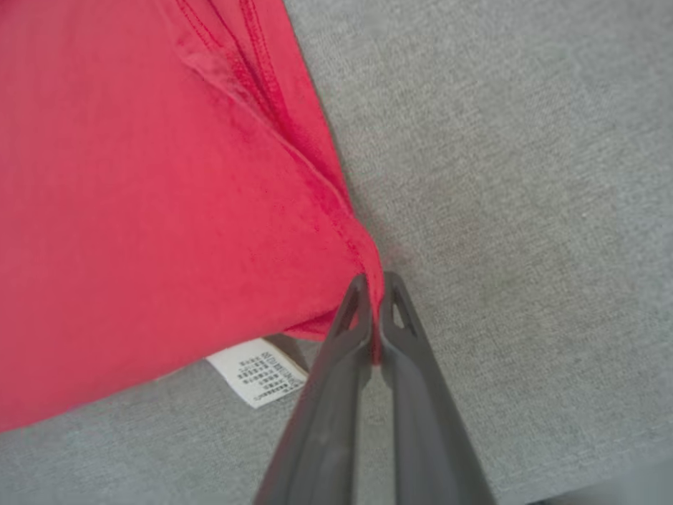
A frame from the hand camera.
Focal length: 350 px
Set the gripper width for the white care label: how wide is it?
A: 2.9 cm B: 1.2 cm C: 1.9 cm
A
